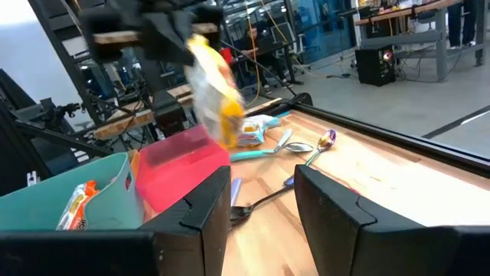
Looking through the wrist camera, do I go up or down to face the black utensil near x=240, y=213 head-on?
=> Shift down.
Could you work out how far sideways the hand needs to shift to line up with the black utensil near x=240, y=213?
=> Should be 1.5 centimeters to the left.
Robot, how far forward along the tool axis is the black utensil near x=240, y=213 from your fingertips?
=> About 22.5 centimeters.
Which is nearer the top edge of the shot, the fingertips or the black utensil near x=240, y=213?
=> The fingertips are nearer the top of the shot than the black utensil near x=240, y=213.
